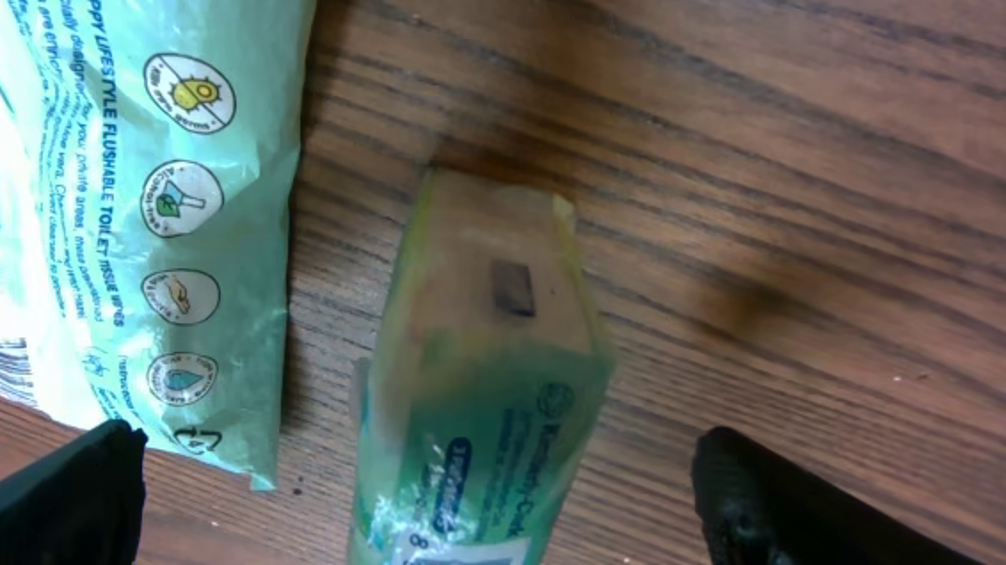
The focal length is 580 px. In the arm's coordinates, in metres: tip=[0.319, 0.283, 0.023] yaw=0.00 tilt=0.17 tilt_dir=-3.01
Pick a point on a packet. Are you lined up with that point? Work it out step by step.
Packet: at (493, 361)
Where the gripper would land: (457, 348)
Offset right in the picture ≈ 0.010 m
Offset up in the picture ≈ 0.035 m (measured parallel to the ground, though from here the point appears below the landing spot)
Picture right, in the arm's axes = (cos(yaw), sin(yaw)) = (cos(0.00), sin(0.00)) = (1.000, 0.000)
Picture up, in the arm's axes = (-sin(yaw), cos(yaw)) = (0.000, 1.000)
Move = offset right * picture right + offset up * picture up = 0.010 * (1.000, 0.000) + 0.035 * (0.000, 1.000) = (0.010, 0.035) m
Target = tip + move = (0.319, 0.283) + (0.010, 0.035) = (0.329, 0.318) m
Length of the move = sqrt(0.010^2 + 0.035^2) = 0.036 m
Lined up (within 0.02 m)? 0.036 >= 0.02, so no
